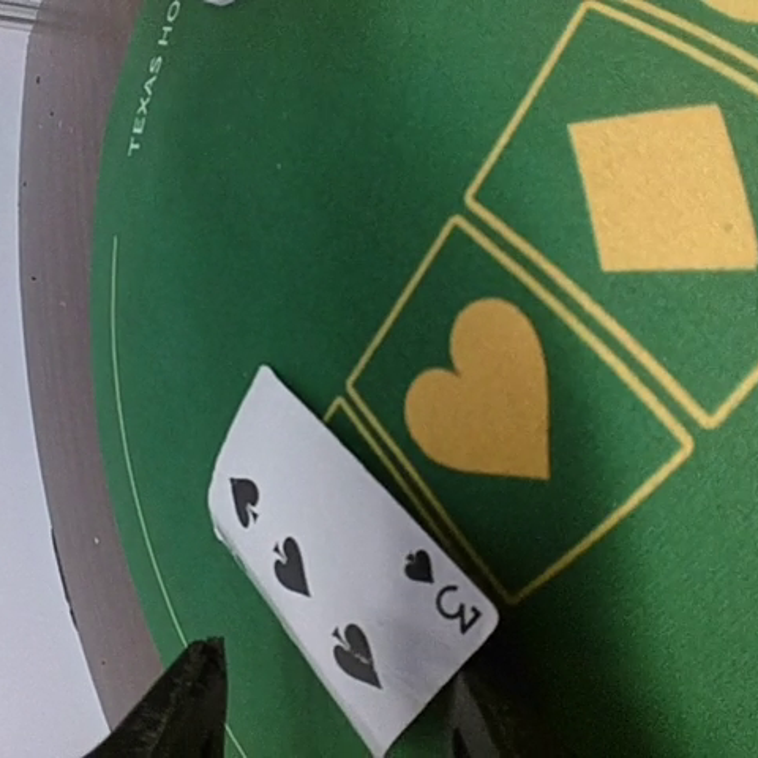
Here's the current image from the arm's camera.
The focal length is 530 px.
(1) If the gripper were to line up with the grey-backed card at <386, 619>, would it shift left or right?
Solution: Right
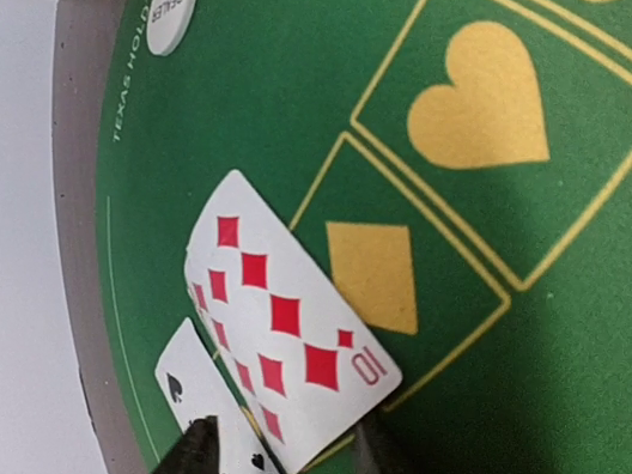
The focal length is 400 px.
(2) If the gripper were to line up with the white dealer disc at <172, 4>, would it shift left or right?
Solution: Left
